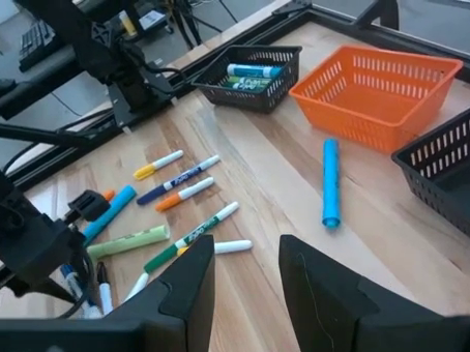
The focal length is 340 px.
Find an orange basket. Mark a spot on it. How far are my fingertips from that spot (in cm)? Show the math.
Where the fingertips would meet: at (247, 245), depth ~ 10.9 cm
Orange basket: at (371, 96), depth ~ 44.2 cm
Forward = object depth - fingertip depth = 44.2 - 10.9 = 33.3 cm
Right of the fingertips ~ 19.7 cm
Down from the fingertips ~ -13.9 cm
Distance = sqrt(forward**2 + right**2 + down**2) = sqrt(33.3**2 + 19.7**2 + (-13.9)**2) = 41.1 cm
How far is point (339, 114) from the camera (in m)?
0.380
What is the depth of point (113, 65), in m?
0.572
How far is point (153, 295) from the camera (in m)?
0.066
